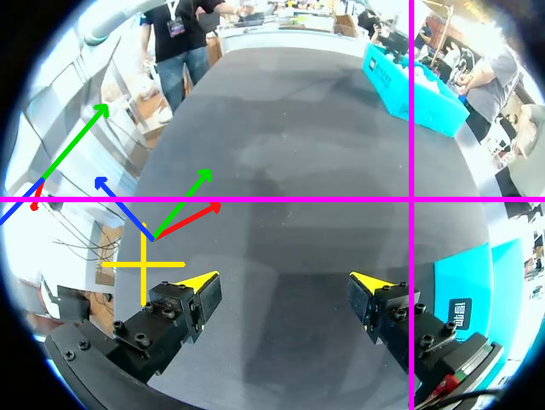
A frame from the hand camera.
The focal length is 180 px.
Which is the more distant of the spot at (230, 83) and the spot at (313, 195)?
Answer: The spot at (230, 83).
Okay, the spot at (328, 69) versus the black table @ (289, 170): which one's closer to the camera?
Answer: The black table @ (289, 170).
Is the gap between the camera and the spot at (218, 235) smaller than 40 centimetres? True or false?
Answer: True.
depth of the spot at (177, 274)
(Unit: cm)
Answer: 24.5 centimetres.
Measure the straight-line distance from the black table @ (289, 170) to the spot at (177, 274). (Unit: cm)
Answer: 26.8 centimetres.
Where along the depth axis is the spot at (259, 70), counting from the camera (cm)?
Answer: 50.0 centimetres.
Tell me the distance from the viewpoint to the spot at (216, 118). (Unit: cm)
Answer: 38.4 centimetres.
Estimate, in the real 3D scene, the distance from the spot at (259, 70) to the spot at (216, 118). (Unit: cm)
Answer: 30.9 centimetres.
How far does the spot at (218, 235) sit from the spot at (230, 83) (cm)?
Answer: 50.0 centimetres.
